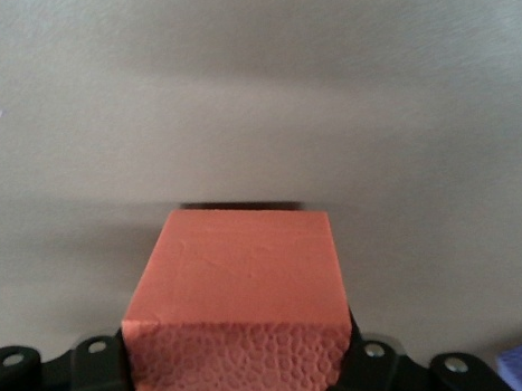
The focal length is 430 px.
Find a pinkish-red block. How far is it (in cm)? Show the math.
Position in the image: (238, 325)
Endpoints: (125, 315), (349, 315)
Size in the image = 349 - 125 = 224 px
True size ≈ 6.1 cm
Depth = focal length * true size / size in the image = 430 * 6.1 / 224 = 11.7 cm
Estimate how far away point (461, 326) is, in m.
0.206
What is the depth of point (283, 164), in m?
0.172
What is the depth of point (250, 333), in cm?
11.7
